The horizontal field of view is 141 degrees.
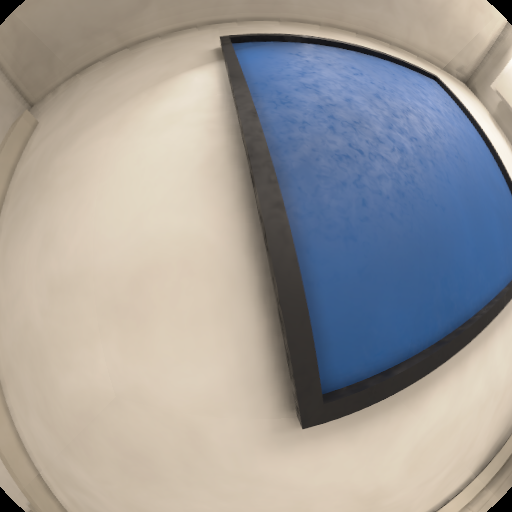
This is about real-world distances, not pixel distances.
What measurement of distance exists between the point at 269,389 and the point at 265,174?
1.266 feet

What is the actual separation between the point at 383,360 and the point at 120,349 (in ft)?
1.697

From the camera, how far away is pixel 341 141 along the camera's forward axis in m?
0.421

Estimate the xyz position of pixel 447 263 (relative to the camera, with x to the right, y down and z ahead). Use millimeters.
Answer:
(467, 18, 354)

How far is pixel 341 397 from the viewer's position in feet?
0.869

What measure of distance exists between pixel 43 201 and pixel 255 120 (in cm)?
71.3

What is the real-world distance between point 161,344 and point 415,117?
102.8cm

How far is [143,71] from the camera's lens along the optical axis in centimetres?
56.7

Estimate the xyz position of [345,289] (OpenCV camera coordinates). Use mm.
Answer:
(158, 59, 341)

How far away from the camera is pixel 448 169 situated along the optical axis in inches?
16.81

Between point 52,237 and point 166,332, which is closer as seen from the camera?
point 166,332

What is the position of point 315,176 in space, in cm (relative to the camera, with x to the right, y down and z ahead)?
(12.2, -16.3, 39.3)

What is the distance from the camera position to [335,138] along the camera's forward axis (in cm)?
42.3

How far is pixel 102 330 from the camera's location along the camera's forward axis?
1.101 ft

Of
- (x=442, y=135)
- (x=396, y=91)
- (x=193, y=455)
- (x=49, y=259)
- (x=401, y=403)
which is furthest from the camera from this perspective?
(x=396, y=91)

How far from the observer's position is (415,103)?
511 mm

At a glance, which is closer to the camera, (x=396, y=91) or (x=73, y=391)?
(x=73, y=391)

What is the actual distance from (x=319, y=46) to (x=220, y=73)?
21.97 inches

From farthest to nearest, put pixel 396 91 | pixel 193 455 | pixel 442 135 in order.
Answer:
pixel 396 91 → pixel 442 135 → pixel 193 455

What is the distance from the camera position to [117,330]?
0.338 metres

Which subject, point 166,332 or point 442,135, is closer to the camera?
point 166,332

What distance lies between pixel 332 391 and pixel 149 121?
79.9 centimetres

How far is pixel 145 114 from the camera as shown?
0.478 meters
